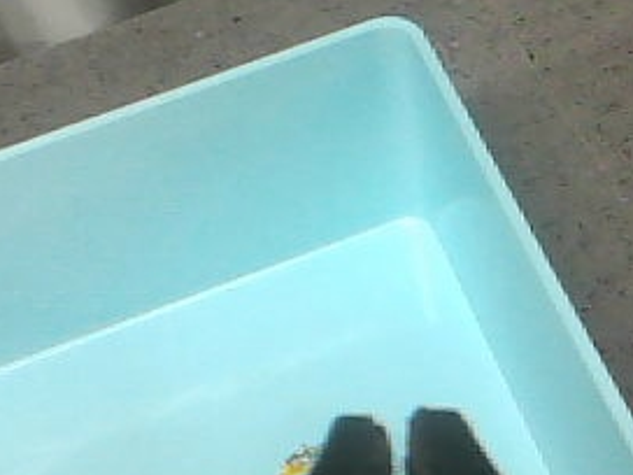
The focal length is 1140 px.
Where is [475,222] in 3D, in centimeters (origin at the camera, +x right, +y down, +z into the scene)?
(5.4, -0.5, 38.5)

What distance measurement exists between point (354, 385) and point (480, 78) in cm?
16.1

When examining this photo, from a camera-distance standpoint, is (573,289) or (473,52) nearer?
(573,289)

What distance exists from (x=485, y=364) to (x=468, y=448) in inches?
12.42

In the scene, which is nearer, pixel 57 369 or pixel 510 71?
pixel 57 369

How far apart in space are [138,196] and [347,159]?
0.251 ft

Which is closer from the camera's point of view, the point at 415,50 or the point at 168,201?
the point at 415,50

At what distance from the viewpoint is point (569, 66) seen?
495mm

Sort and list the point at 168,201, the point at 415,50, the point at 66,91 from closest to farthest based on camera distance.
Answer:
the point at 415,50 → the point at 168,201 → the point at 66,91

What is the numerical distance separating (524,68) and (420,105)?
0.117 m

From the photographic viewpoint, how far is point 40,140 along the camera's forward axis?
0.376m

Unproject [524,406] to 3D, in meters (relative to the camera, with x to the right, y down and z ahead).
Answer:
(0.072, 0.058, 0.393)

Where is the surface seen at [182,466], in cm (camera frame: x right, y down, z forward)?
(-4.7, 8.1, 41.0)

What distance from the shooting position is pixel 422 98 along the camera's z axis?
39.2 centimetres

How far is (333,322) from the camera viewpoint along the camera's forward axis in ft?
1.420

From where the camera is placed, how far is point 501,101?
490 mm

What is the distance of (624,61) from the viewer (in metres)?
0.490

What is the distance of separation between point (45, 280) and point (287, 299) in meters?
0.089

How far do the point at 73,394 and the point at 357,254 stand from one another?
11.9 cm

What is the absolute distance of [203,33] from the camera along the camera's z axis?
547 millimetres

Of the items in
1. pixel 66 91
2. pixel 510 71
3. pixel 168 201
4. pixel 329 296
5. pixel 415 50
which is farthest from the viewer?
pixel 66 91

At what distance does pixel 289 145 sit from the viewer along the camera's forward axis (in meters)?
0.406

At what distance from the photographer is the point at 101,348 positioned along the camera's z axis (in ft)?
1.463
